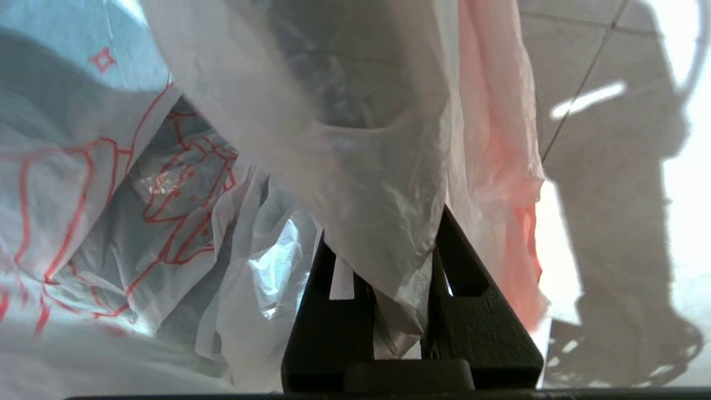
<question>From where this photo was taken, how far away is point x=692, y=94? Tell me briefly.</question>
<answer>Close to 12.2 in.</answer>
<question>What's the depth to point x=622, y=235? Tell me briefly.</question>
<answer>Point x=622, y=235 sits about 16.1 in away.</answer>
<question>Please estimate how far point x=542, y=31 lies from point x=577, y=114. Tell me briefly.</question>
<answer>Looks like 3.5 in.</answer>
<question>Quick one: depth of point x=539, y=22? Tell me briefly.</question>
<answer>It's about 12.2 in away.</answer>
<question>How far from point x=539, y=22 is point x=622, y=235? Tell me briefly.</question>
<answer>10.4 in or so.</answer>
